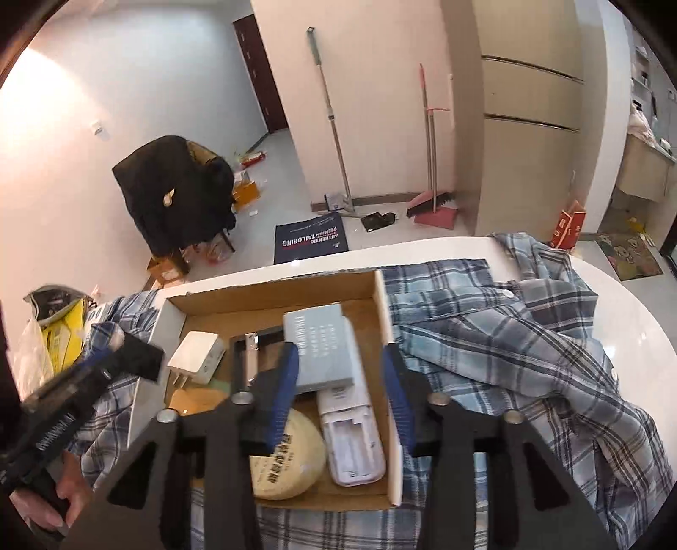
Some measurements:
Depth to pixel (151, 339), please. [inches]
8.5 in.
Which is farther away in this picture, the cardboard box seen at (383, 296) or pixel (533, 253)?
Looks like pixel (533, 253).
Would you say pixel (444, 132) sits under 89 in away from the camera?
Yes
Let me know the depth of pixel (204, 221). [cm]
Depth: 121.7 cm.
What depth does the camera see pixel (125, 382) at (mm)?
Approximately 224 mm.
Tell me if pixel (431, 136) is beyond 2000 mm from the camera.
No
